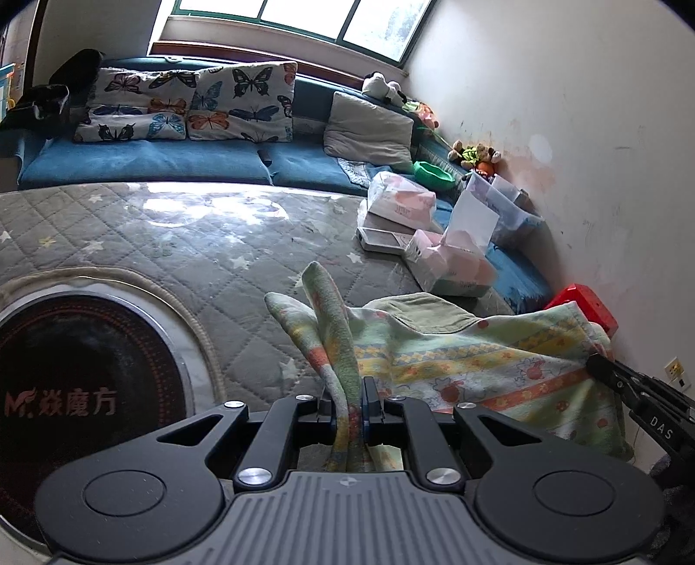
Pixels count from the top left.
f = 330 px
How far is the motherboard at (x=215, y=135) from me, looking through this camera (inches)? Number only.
motherboard not visible
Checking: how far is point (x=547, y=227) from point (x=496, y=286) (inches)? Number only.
27.2
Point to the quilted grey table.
(x=183, y=244)
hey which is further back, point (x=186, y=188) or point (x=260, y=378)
point (x=186, y=188)
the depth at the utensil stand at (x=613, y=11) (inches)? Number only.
not found
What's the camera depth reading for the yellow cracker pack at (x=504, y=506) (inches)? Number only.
not found
